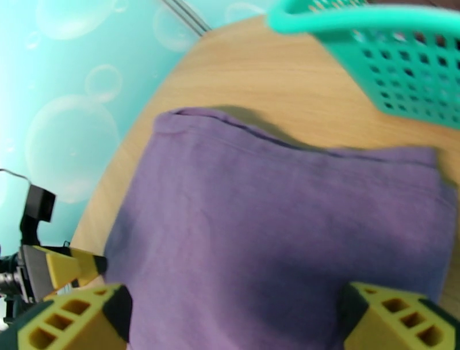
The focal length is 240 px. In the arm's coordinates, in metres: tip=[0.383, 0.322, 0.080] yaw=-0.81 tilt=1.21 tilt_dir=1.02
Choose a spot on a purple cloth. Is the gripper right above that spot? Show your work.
Purple cloth: at (238, 206)
Going straight down, the gripper lands at: (287, 309)
Error right in the picture: about -0.032 m
Error up in the picture: about 0.080 m
Picture right, in the arm's axes = (cos(yaw), sin(yaw)) = (cos(-0.81), sin(-0.81)) = (0.689, -0.724)
Picture up, in the arm's axes = (-sin(yaw), cos(yaw)) = (0.724, 0.689)
Move = error right * picture right + error up * picture up = -0.032 * (0.689, -0.724) + 0.080 * (0.724, 0.689) = (0.036, 0.078) m
Goal = tip + move = (0.383, 0.322) + (0.036, 0.078) = (0.419, 0.400) m
Length of the move = sqrt(0.036^2 + 0.078^2) = 0.086 m
Lined up (within 0.02 m)? 0.086 >= 0.02, so no
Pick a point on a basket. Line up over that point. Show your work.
Basket: at (398, 50)
Going straight down, the gripper lands at: (287, 309)
Error right in the picture: about 0.103 m
Error up in the picture: about 0.080 m
Picture right, in the arm's axes = (cos(yaw), sin(yaw)) = (cos(-0.81), sin(-0.81)) = (0.689, -0.724)
Picture up, in the arm's axes = (-sin(yaw), cos(yaw)) = (0.724, 0.689)
Move = error right * picture right + error up * picture up = 0.103 * (0.689, -0.724) + 0.080 * (0.724, 0.689) = (0.129, -0.019) m
Goal = tip + move = (0.383, 0.322) + (0.129, -0.019) = (0.512, 0.303) m
Length of the move = sqrt(0.129^2 + (-0.019)^2) = 0.130 m
Lined up before moving (within 0.02 m)? 0.130 >= 0.02, so no
